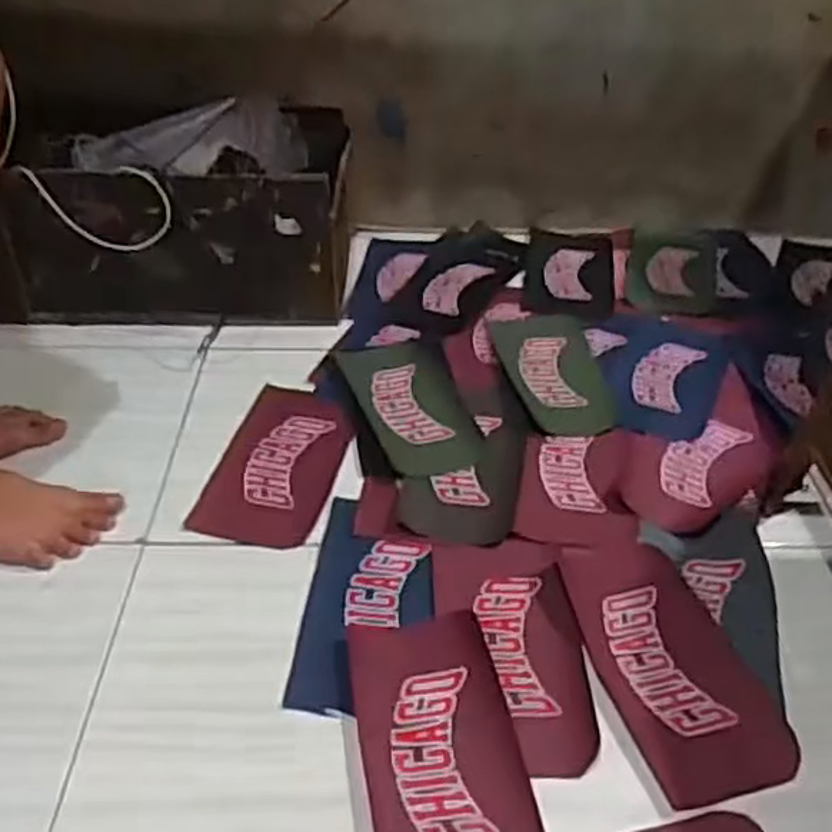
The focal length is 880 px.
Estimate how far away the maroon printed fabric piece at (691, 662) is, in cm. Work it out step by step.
Opposite edges: (605, 545), (746, 795)
True size ≈ 28.4 cm
Size in pixels = sqrt((746 - 605)^2 + (795 - 545)^2) = 287 px
Depth = focal length * true size / size in pixels = 880 * 28.4 / 287 = 87.1 cm
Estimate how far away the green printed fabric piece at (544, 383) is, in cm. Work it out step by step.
Opposite edges: (529, 314), (580, 437)
True size ≈ 19.4 cm
Size in pixels = sqrt((580 - 529)^2 + (437 - 314)^2) = 133 px
Depth = focal length * true size / size in pixels = 880 * 19.4 / 133 = 128.4 cm
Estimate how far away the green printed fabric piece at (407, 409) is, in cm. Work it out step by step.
Opposite edges: (378, 345), (444, 474)
True size ≈ 19.8 cm
Size in pixels = sqrt((444 - 378)^2 + (474 - 345)^2) = 145 px
Depth = focal length * true size / size in pixels = 880 * 19.8 / 145 = 120.2 cm
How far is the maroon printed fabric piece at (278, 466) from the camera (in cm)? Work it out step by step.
Opposite edges: (323, 396), (238, 543)
True size ≈ 21.4 cm
Size in pixels = sqrt((323 - 238)^2 + (543 - 396)^2) = 170 px
Depth = focal length * true size / size in pixels = 880 * 21.4 / 170 = 110.8 cm
